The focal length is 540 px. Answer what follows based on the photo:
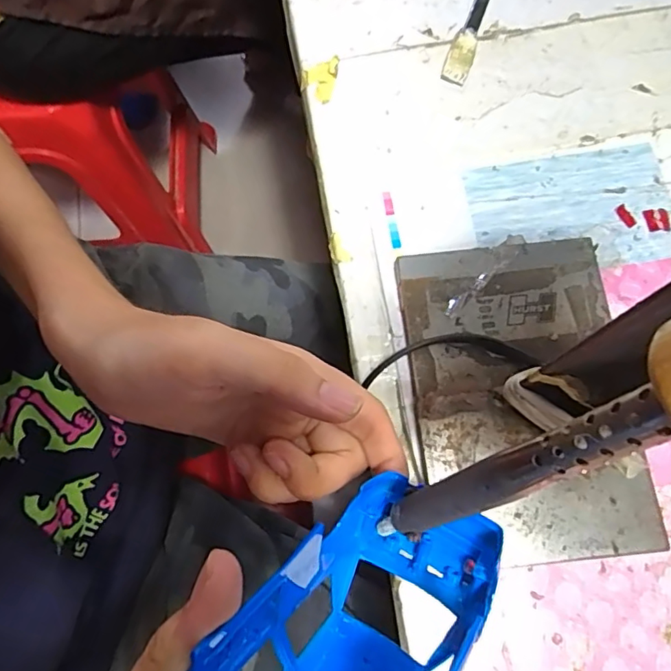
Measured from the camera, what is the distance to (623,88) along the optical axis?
0.305 metres

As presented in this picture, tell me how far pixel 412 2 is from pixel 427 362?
0.754ft

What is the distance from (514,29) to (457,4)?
0.038 meters

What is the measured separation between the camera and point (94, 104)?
66.3cm

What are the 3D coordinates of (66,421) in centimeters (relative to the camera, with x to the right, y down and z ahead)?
(-16.2, 5.2, 32.4)

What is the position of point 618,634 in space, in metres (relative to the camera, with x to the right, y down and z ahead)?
(0.121, 0.128, 0.229)

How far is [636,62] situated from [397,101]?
14.2cm

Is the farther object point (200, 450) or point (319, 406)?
point (200, 450)

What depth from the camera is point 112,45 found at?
588 mm

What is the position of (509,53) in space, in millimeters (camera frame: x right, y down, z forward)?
(104, -168, 318)

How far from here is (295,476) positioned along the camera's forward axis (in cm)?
19.0

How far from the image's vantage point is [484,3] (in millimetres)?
326

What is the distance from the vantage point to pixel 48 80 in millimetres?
591

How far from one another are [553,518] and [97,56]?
2.096 feet

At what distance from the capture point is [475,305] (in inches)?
10.31

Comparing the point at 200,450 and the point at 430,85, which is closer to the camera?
the point at 430,85

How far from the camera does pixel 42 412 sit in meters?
0.317

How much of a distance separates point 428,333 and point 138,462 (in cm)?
25.4

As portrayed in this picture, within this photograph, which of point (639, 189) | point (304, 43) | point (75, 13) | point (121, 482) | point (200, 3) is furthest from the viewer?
point (200, 3)

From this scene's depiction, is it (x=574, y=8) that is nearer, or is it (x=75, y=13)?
(x=574, y=8)

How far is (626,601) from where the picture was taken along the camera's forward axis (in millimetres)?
233

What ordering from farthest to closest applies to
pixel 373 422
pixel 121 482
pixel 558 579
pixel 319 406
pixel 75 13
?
1. pixel 75 13
2. pixel 121 482
3. pixel 558 579
4. pixel 373 422
5. pixel 319 406

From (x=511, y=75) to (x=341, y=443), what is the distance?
24.4cm
